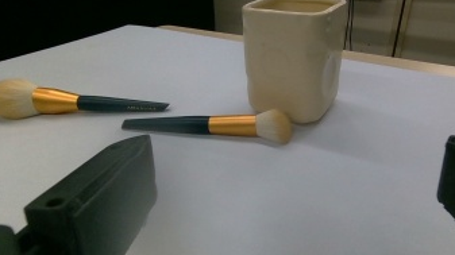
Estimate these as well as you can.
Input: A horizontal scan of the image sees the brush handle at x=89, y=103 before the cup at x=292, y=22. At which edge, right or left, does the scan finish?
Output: right
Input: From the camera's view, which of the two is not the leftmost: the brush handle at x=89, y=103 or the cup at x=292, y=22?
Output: the cup
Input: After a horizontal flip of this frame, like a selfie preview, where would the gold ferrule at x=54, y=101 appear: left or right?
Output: right
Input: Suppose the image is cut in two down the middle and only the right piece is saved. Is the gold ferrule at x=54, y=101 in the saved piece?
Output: no
